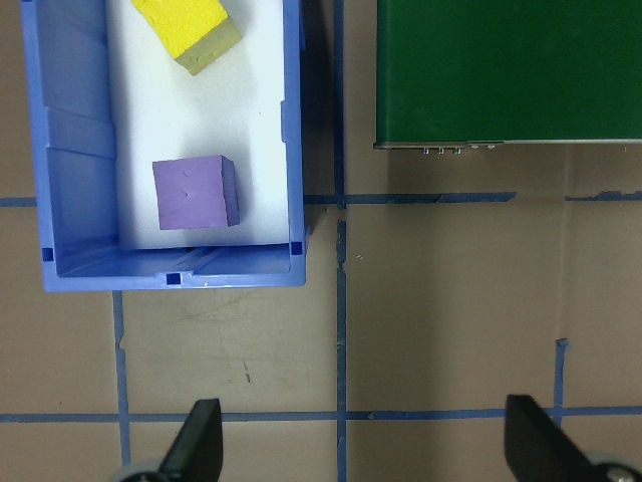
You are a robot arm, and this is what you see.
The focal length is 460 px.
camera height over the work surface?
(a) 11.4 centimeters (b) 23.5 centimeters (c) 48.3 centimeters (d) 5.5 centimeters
c
